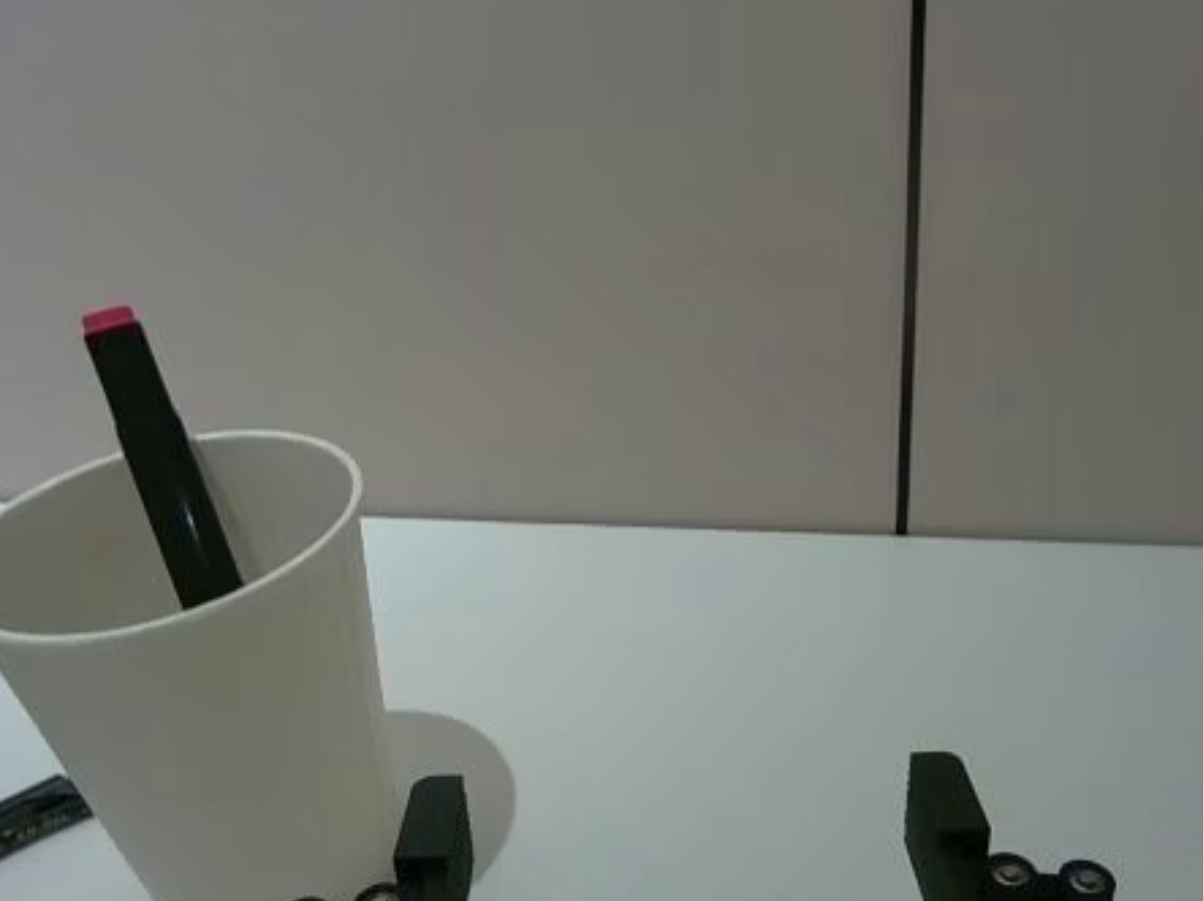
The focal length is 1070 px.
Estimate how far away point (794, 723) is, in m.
0.35
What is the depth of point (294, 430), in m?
0.45
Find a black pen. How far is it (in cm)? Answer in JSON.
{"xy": [52, 804], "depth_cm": 32.4}
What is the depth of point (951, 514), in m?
0.41
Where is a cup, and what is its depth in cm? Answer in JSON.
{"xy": [215, 731], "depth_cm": 23.4}
